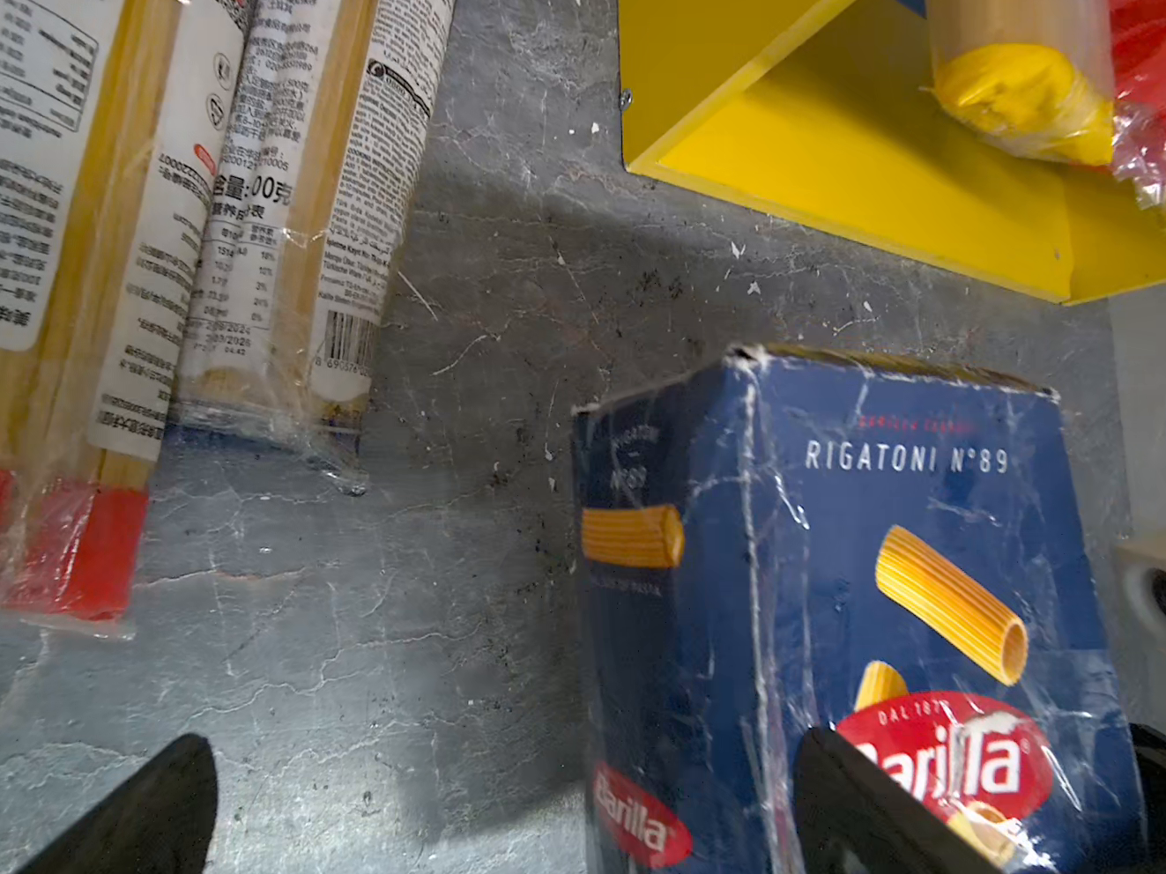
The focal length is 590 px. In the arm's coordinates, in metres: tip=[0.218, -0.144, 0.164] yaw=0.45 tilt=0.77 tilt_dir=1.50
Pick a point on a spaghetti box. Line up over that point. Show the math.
Spaghetti box: at (834, 540)
Spot straight below the gripper: (326, 643)
Error right in the image ≈ 0.085 m
Error up in the image ≈ 0.036 m
Image right, in the arm's axes = (cos(yaw), sin(yaw)) = (cos(0.45), sin(0.45)) = (0.900, 0.435)
Image up, in the arm's axes = (-sin(yaw), cos(yaw)) = (-0.435, 0.900)
Move = error right × image right + error up × image up = 0.085 × (0.900, 0.435) + 0.036 × (-0.435, 0.900) = (0.061, 0.069) m
New position = tip + move = (0.218, -0.144) + (0.061, 0.069) = (0.279, -0.075) m
Distance to move = √(0.061² + 0.069²) = 0.092 m
Lined up already (within 0.02 m)? 0.092 ≥ 0.02, so no
